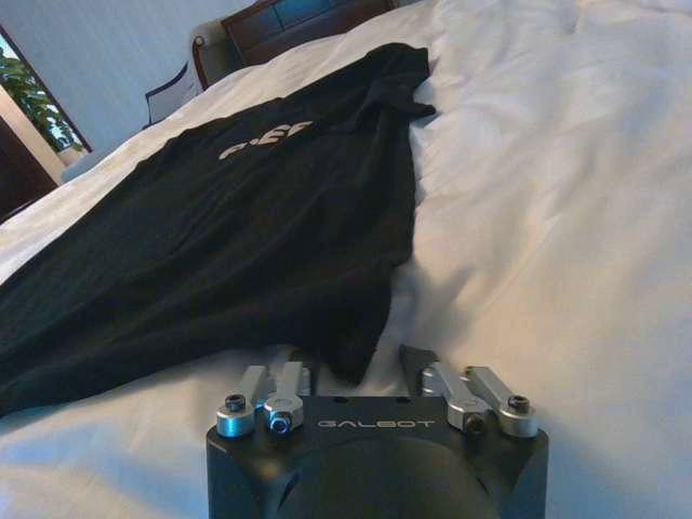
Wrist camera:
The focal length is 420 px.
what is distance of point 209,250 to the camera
Estimated at 37.9 cm.
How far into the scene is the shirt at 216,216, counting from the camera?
The shirt at 216,216 sits about 41.4 cm away.
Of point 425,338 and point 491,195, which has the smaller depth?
Point 425,338 is closest.
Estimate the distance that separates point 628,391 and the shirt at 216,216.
roughly 35.7 cm
